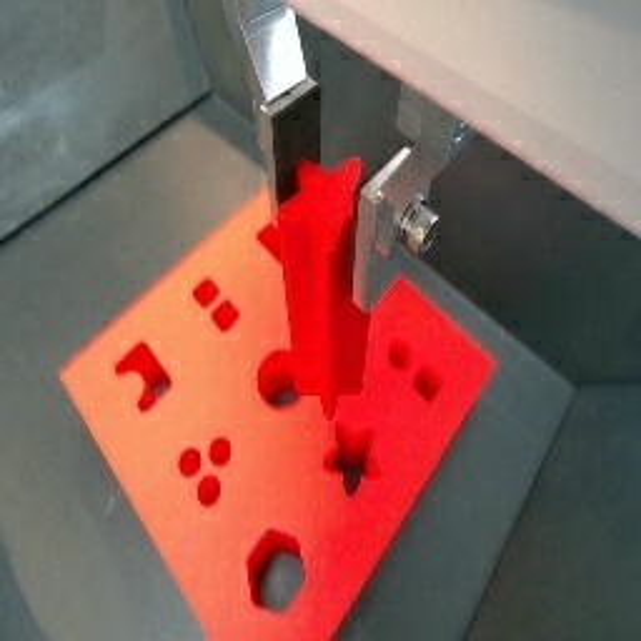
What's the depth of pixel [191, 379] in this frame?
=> 11.1 in.
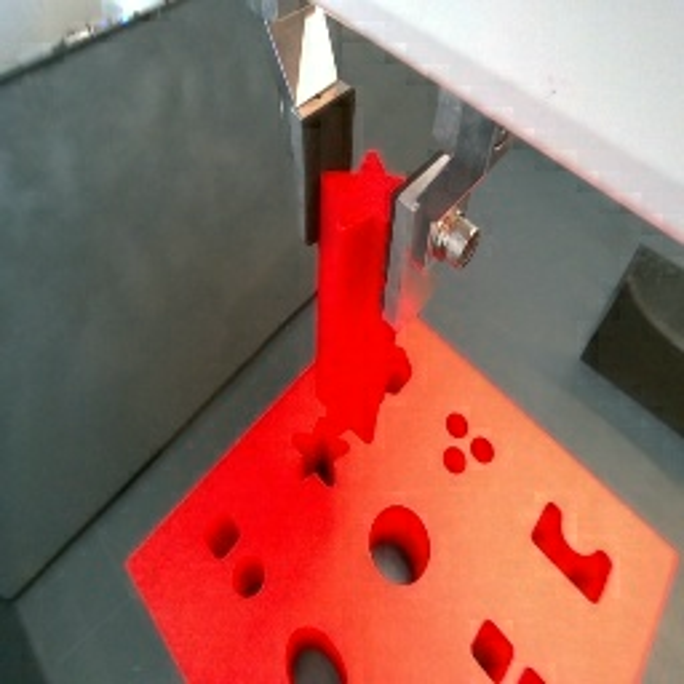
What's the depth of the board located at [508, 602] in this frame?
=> 9.1 in.
